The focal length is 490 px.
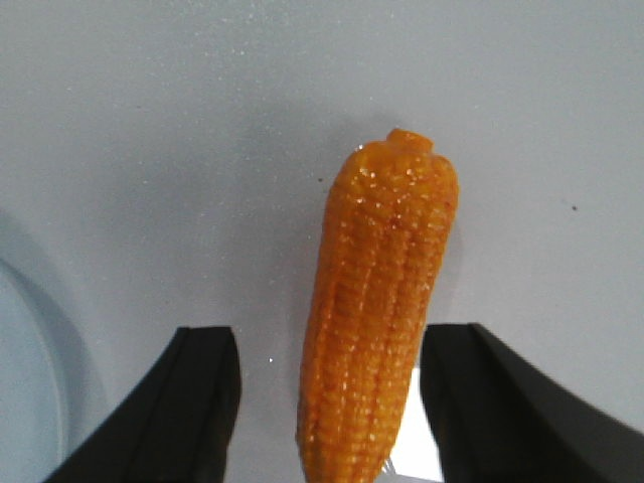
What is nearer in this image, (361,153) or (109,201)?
(361,153)

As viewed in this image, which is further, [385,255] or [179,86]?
[179,86]

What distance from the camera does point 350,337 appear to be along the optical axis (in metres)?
0.17

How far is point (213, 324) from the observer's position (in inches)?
8.30

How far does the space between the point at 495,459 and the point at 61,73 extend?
21.5cm

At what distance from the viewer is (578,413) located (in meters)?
0.08

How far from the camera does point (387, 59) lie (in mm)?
207

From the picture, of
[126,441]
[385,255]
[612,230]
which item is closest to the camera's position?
[126,441]

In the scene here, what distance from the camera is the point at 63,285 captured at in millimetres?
210

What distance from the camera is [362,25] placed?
0.21m

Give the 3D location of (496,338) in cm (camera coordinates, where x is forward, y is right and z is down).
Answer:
(10.3, 3.7, 2.2)

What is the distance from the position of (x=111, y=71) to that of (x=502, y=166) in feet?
0.55

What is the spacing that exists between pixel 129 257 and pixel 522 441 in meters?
0.17

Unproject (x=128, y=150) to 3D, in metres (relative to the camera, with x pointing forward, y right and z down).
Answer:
(0.210, -0.080, -0.033)

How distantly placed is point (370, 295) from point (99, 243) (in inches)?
4.73

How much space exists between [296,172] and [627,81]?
14.0 cm

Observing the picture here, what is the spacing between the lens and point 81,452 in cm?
7.6

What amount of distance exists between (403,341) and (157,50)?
15.4 cm

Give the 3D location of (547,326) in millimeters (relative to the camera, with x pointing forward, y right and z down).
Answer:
(204, 93, 39)

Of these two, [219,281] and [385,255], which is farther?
[219,281]

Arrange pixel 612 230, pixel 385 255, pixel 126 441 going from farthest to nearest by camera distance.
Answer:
pixel 612 230
pixel 385 255
pixel 126 441

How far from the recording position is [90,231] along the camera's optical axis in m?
0.21

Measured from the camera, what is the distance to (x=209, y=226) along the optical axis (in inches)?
8.21
